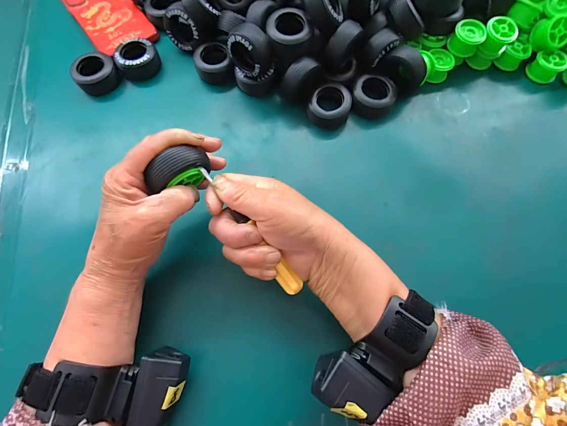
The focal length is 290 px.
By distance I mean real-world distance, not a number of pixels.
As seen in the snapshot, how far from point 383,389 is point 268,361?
0.329 feet

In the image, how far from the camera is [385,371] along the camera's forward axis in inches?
7.89

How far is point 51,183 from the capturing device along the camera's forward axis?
0.311 metres

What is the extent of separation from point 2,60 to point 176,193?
365mm

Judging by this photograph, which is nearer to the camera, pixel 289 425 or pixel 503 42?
pixel 289 425

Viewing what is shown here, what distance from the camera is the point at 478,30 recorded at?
0.325 meters

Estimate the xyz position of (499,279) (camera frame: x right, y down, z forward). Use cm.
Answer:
(21.5, 6.6, 28.9)

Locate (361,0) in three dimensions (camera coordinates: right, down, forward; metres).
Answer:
(0.084, -0.231, 0.315)

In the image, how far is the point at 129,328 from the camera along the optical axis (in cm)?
22.9

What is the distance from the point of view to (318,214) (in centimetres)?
21.3

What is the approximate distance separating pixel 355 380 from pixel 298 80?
10.84 inches

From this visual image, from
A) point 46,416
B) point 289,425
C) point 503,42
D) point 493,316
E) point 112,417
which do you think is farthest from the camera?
point 503,42

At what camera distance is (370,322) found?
0.206 m

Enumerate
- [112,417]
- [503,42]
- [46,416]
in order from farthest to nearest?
1. [503,42]
2. [112,417]
3. [46,416]

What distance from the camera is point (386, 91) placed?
0.325 metres

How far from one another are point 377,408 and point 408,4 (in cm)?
37.1

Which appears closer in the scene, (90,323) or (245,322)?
(90,323)

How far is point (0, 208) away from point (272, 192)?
0.300 meters

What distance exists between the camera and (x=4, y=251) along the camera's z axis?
0.286m

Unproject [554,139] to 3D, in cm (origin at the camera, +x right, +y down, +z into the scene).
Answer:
(31.2, -8.4, 33.4)

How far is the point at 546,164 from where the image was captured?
32.1cm

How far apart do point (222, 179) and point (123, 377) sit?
0.536 ft
